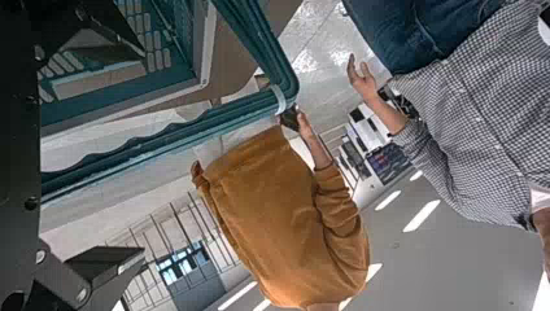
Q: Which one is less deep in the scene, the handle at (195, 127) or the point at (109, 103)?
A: handle at (195, 127)
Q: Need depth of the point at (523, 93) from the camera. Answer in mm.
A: 650
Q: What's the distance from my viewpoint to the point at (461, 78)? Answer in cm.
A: 72.2
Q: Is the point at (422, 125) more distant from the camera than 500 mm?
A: yes
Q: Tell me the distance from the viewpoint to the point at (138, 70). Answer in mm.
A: 315
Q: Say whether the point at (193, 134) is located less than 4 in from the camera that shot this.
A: no
